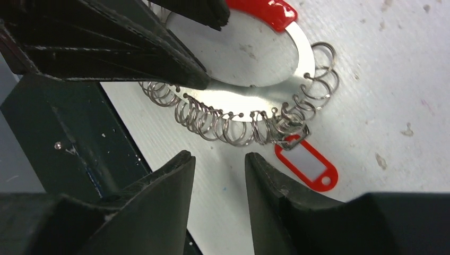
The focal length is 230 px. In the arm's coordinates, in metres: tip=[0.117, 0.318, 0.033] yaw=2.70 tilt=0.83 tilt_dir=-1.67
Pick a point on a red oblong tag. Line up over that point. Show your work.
Red oblong tag: at (303, 159)
Where the gripper would land: (233, 146)
Offset right in the picture: about 0.052 m
Offset up in the picture: about -0.005 m
Picture right, in the arm's axes = (cos(yaw), sin(yaw)) = (cos(2.70), sin(2.70)) = (-0.904, 0.427)
Picture up, in the arm's axes = (-sin(yaw), cos(yaw)) = (-0.427, -0.904)
Move = offset right * picture right + offset up * picture up = 0.052 * (-0.904, 0.427) + (-0.005) * (-0.427, -0.904) = (-0.045, 0.027) m
Goal = tip + move = (0.117, 0.318) + (-0.045, 0.027) = (0.072, 0.345) m
Length of the move = sqrt((-0.045)^2 + 0.027^2) = 0.052 m
Lined up before the move (within 0.02 m)? 0.052 >= 0.02, so no
